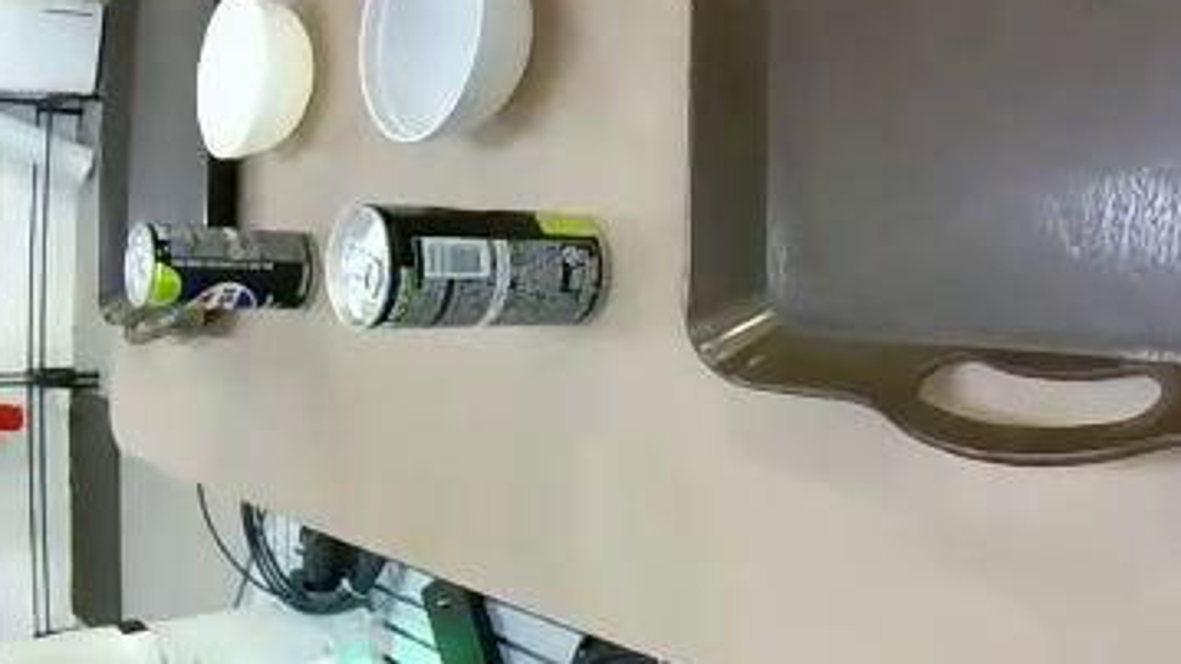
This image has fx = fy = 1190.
- To pick up the can seen at (406, 264), how wide is it across (centimeters)? Answer in a sentence.
- For the can seen at (406, 264), the width is 4.7 cm.
- How far is the white bowl seen at (481, 41) from where the picture was taken (centimeters)? Answer in a sentence.
- The white bowl seen at (481, 41) has a depth from the camera of 52.3 cm.
- How long is it, the can seen at (406, 264) (centimeters)? Answer in a sentence.
- Physically, the can seen at (406, 264) is about 12.0 cm in length.
- What's the camera's distance to the can seen at (406, 264) (centimeters)? Answer in a sentence.
- Seen from the camera, the can seen at (406, 264) lies at a depth of 46.3 cm.
